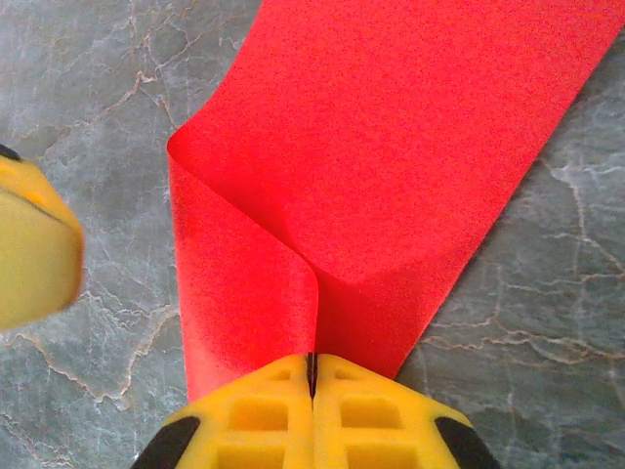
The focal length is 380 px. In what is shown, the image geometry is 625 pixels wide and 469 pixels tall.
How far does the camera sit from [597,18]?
0.070 m

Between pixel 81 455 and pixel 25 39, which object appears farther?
pixel 25 39

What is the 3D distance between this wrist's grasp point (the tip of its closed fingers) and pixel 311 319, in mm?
14

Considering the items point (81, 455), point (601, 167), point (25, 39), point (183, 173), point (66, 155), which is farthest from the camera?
point (25, 39)

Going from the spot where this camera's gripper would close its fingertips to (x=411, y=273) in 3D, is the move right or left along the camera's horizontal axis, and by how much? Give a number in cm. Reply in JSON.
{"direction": "right", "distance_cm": 2.1}

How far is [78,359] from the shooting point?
0.518 ft

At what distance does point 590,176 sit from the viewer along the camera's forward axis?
7.0cm

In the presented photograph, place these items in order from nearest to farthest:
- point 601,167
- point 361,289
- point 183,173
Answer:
point 601,167
point 361,289
point 183,173

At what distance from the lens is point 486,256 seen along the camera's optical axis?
7.8 centimetres

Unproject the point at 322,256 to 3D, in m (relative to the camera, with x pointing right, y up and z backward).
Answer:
(0.002, -0.006, -0.096)

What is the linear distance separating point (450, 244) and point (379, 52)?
0.163 feet

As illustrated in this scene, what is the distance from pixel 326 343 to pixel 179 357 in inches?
2.32

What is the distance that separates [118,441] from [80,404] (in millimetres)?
29

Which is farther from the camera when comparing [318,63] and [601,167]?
[318,63]

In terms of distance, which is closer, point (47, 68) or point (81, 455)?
point (81, 455)

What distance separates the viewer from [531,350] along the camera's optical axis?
0.073 m

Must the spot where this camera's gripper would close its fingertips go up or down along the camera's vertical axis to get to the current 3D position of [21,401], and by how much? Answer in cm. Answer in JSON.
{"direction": "down", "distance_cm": 4.6}

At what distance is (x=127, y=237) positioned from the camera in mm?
146

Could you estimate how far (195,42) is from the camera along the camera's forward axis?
0.442 feet

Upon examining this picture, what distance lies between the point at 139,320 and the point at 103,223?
47 mm

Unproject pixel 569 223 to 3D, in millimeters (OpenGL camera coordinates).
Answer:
(48, 2, -71)

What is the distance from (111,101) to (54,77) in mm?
61

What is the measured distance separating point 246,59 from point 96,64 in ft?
0.322

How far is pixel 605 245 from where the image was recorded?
6.8cm

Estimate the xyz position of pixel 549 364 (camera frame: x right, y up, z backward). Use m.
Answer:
(0.044, -0.025, -0.071)

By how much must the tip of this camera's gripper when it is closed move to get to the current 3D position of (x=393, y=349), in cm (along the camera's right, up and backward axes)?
(1.7, 0.9, 0.8)

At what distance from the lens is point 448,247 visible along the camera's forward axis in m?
0.081
